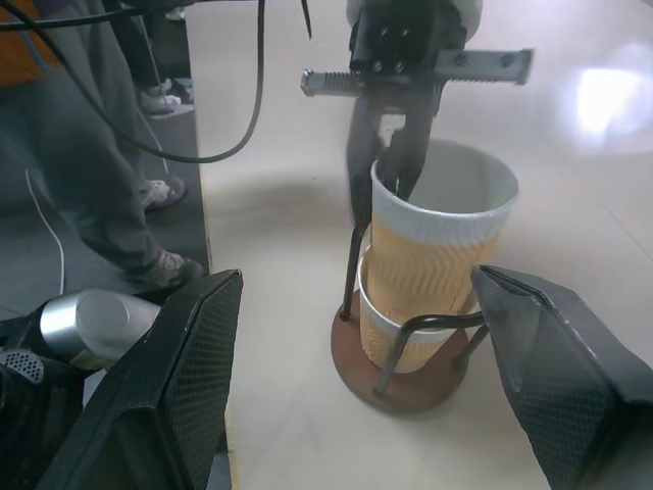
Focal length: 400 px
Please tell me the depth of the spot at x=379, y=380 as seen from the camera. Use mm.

277

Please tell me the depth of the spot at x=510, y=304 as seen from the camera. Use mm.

84

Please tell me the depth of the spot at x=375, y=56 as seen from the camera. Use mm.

185

